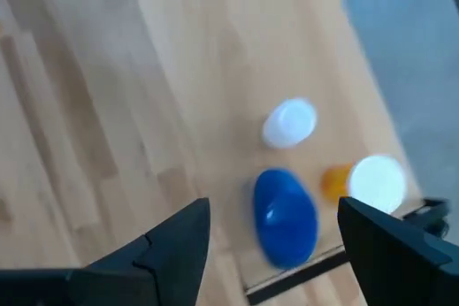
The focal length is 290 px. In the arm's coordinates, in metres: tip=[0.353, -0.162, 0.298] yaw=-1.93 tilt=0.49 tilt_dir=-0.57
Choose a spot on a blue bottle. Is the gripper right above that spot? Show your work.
Blue bottle: at (286, 220)
Spot straight below the gripper: (254, 201)
Offset right in the image ≈ 0.019 m
Offset up in the image ≈ -0.011 m
Image right, in the arm's axes = (cos(yaw), sin(yaw)) = (cos(-1.93), sin(-1.93)) = (-0.352, -0.936)
Image up, in the arm's axes = (-sin(yaw), cos(yaw)) = (0.936, -0.352)
Move = offset right × image right + offset up × image up = 0.019 × (-0.352, -0.936) + (-0.011) × (0.936, -0.352) = (-0.017, -0.014) m
New position = tip + move = (0.353, -0.162) + (-0.017, -0.014) = (0.336, -0.176) m
Distance to move = √((-0.017)² + (-0.014)²) = 0.022 m
Lined up (within 0.02 m)? 0.022 ≥ 0.02, so no
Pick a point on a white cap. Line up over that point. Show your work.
White cap: at (290, 124)
Spot straight below the gripper: (254, 201)
Offset right in the image ≈ 0.031 m
Offset up in the image ≈ 0.057 m
Image right, in the arm's axes = (cos(yaw), sin(yaw)) = (cos(-1.93), sin(-1.93)) = (-0.352, -0.936)
Image up, in the arm's axes = (-sin(yaw), cos(yaw)) = (0.936, -0.352)
Move = offset right × image right + offset up × image up = 0.031 × (-0.352, -0.936) + 0.057 × (0.936, -0.352) = (0.042, -0.049) m
New position = tip + move = (0.353, -0.162) + (0.042, -0.049) = (0.395, -0.211) m
Distance to move = √(0.042² + (-0.049)²) = 0.065 m
Lined up before moving (within 0.02 m)? 0.065 ≥ 0.02, so no
